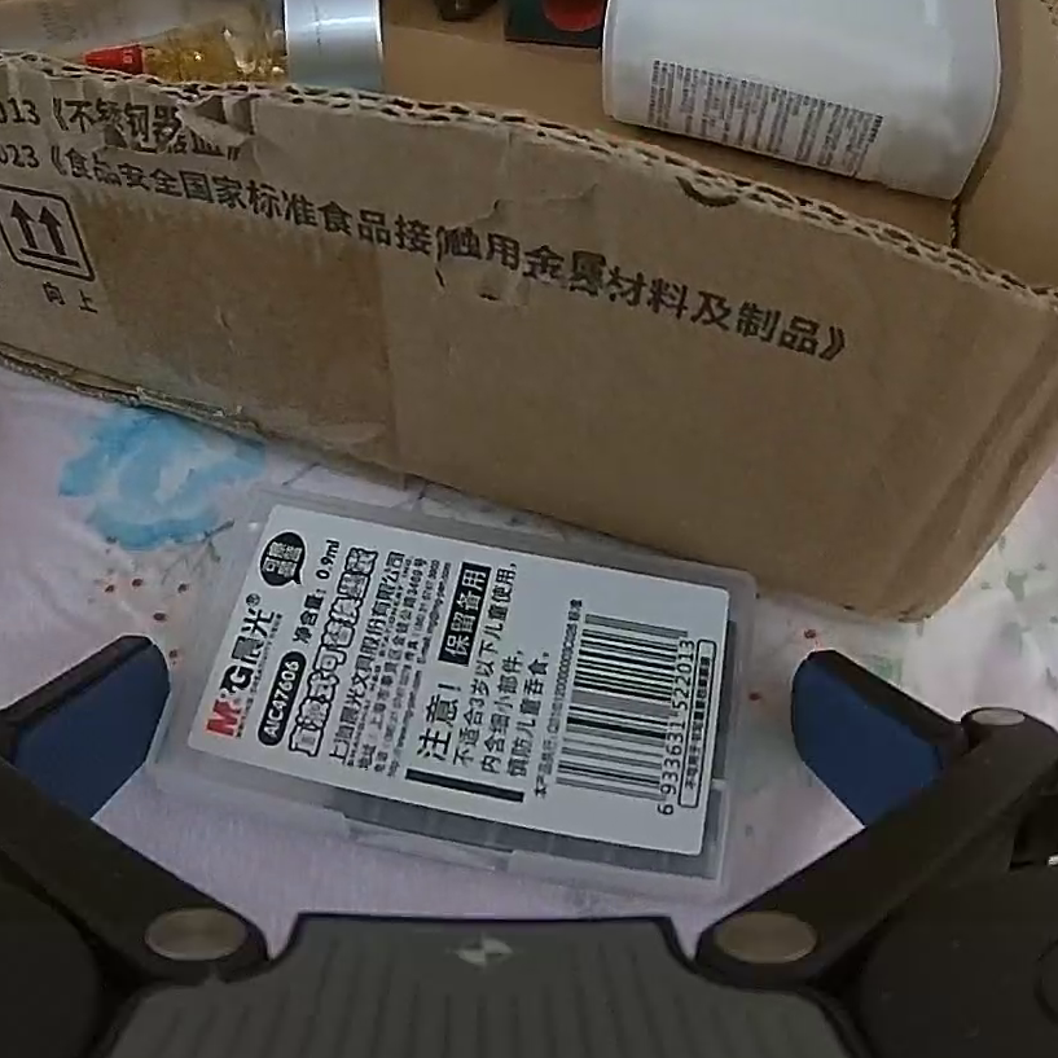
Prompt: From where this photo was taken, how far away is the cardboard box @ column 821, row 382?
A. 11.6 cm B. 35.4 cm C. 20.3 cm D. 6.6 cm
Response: A

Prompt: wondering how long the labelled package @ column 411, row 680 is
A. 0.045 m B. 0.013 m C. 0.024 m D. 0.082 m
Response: D

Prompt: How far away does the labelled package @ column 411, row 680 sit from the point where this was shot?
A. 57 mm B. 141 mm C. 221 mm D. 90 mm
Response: B

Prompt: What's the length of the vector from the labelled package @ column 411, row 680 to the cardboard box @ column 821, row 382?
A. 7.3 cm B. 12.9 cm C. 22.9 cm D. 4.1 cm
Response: A

